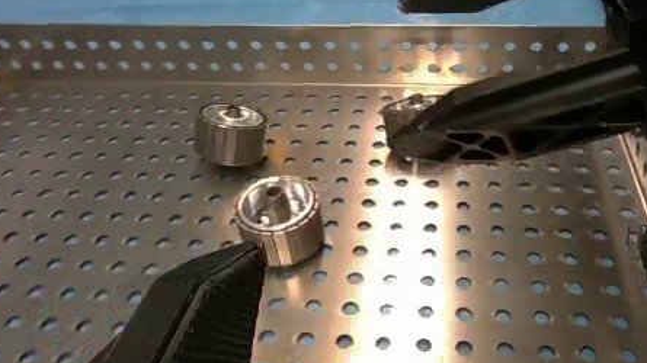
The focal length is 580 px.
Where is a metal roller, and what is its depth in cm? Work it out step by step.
Location: (278, 217)
Opposite edges: (272, 178), (286, 264)
Span in pixels = √((286 − 272)² + (264 − 178)²) = 87 px
Real span ≈ 3.8 cm
Distance from the camera = focal length × real span ÷ span in pixels = 580 × 3.8 ÷ 87 = 25.3 cm
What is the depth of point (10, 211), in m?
0.28
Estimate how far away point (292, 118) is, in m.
0.32
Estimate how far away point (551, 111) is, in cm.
16.5
